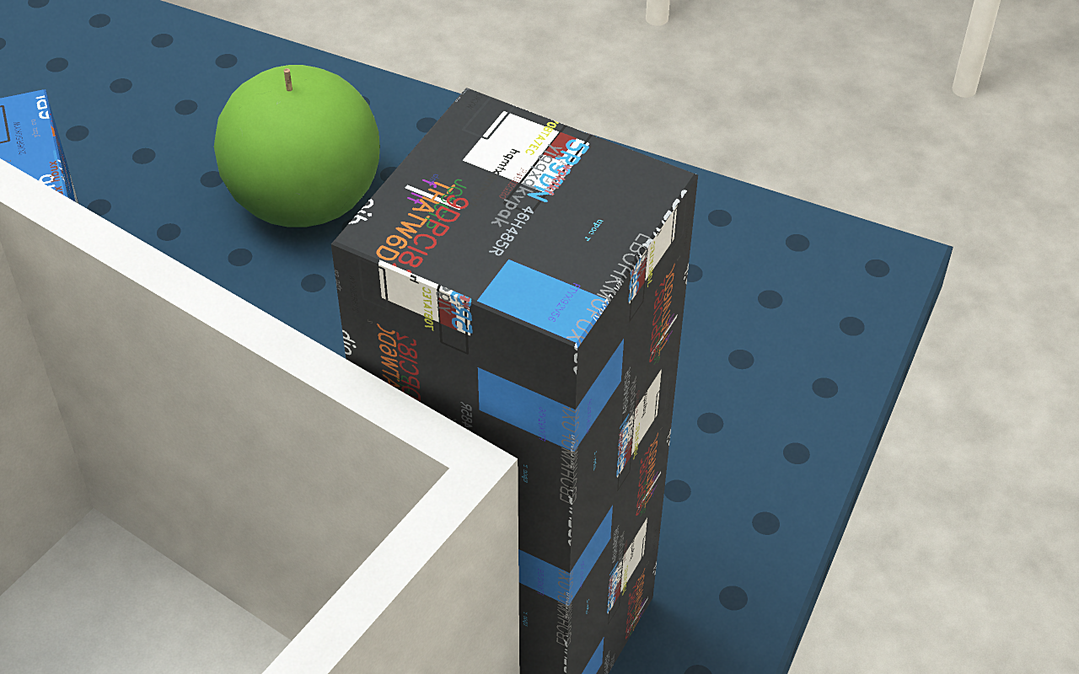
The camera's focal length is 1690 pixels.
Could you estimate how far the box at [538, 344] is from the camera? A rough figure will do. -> 41 cm.
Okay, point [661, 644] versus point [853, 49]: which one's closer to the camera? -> Point [661, 644].
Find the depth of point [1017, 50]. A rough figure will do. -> 204 cm.
